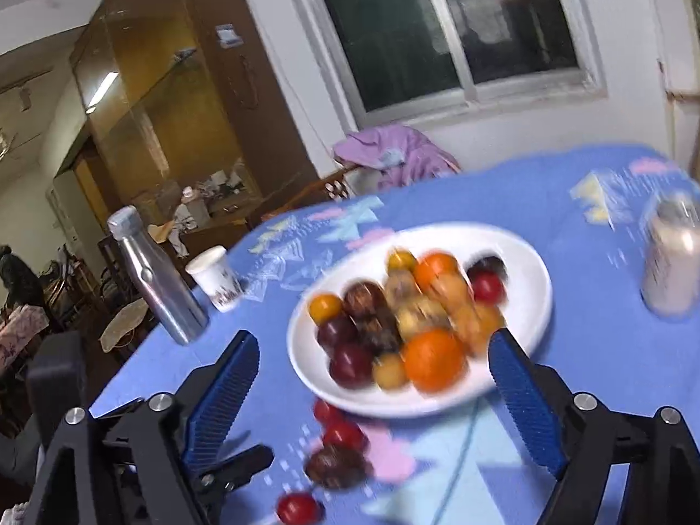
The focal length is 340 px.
Q1. For the orange fruit seen at <434, 360> to have a smaller x coordinate than the paper cup seen at <210, 272>, which way must the x-axis increase across the image: right or left?
A1. left

Q2. If the orange fruit seen at <434, 360> shifted slightly left in the frame, would the horizontal distance between the orange fruit seen at <434, 360> and the paper cup seen at <210, 272> shrink?
A2. yes

